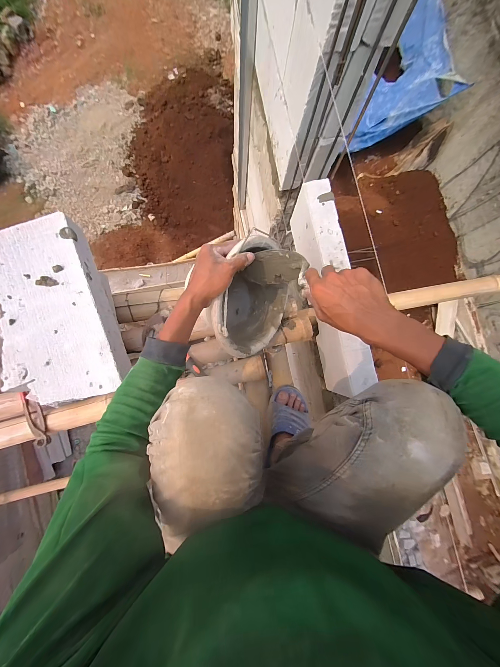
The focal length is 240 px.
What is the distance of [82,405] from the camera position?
1.945ft

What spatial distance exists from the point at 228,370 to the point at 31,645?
49.6cm

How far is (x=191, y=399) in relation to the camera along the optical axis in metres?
0.261

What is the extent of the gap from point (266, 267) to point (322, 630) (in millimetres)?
473

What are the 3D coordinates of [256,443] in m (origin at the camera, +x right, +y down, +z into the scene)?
(0.008, 0.128, 0.277)

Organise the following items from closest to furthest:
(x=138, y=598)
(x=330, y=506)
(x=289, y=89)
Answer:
(x=138, y=598)
(x=330, y=506)
(x=289, y=89)

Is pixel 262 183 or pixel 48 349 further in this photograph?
pixel 262 183

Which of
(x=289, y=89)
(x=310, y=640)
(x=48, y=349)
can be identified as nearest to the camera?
(x=310, y=640)

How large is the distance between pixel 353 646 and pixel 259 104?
135.9 centimetres

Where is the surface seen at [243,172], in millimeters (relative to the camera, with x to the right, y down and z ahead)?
(-39, -958, 1421)

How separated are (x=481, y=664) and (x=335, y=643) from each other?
0.338 ft

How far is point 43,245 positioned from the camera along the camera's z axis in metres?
0.480

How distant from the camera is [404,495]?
28.9 centimetres

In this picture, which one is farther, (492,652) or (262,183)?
(262,183)

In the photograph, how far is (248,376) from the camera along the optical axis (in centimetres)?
63.1

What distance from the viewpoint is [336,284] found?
0.342 meters

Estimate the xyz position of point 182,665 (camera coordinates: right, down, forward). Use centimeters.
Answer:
(-4.7, 22.9, 16.5)

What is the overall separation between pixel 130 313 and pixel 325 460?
1.858 feet

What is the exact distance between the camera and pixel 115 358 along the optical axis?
450 millimetres

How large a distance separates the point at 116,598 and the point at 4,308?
1.665ft

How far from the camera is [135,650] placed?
170mm

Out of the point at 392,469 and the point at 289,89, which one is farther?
the point at 289,89

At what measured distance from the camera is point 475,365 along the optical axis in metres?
0.276
